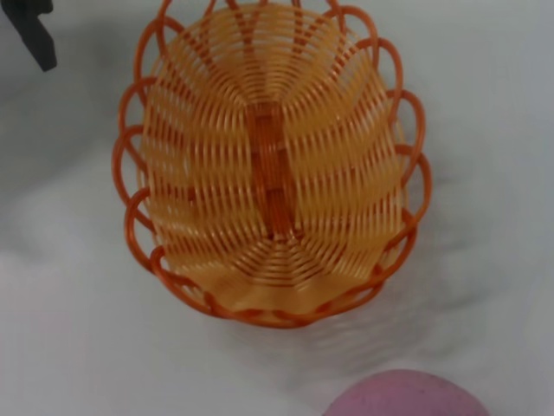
Report the depth value at the point at 29,94.
11.1 inches
distance from camera to the point at 317,185?
9.5 inches
The point at 274,143: more than 30 inches from the lens or not? Write 1 for yes and 0 for no.
0
Based on this photo, what's the distance between the point at 317,185 and the point at 274,143?
1.2 inches
Distance of the point at 441,363 from the lens?
8.4 inches
Compute the depth of the point at 492,266 in camera coordinates.
9.1 inches
